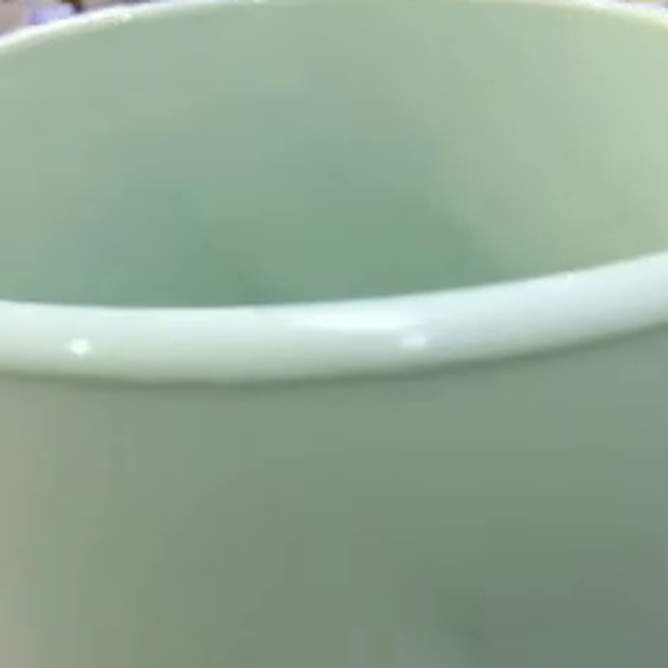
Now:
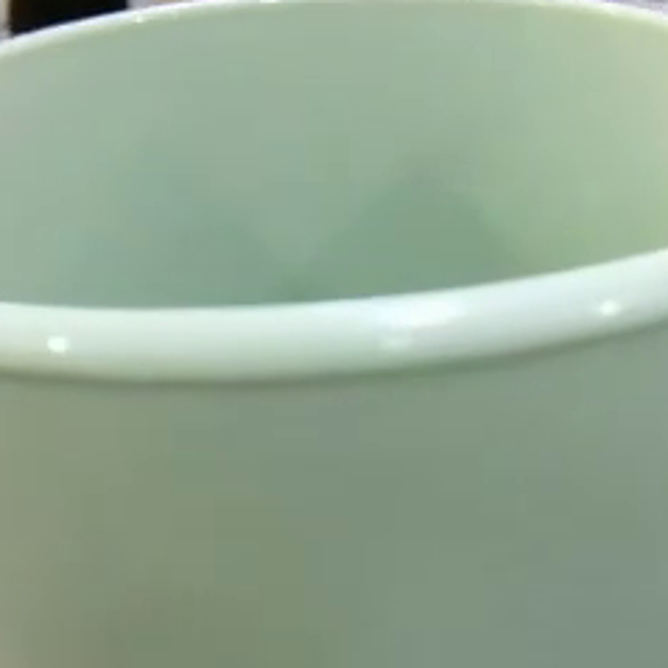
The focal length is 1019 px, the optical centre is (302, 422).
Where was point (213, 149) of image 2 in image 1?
moved
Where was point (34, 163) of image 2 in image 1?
moved
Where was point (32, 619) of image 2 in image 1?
on the gripper
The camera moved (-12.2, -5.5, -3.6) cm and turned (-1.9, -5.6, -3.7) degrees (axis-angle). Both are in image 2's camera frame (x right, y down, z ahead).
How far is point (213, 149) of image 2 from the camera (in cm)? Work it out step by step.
Same point in image 1: it moved, so can't triangulate
Depth by eye ≈ 11.1 cm
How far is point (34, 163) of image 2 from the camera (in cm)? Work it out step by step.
Same point in image 1: it moved, so can't triangulate
Depth by eye ≈ 10.0 cm
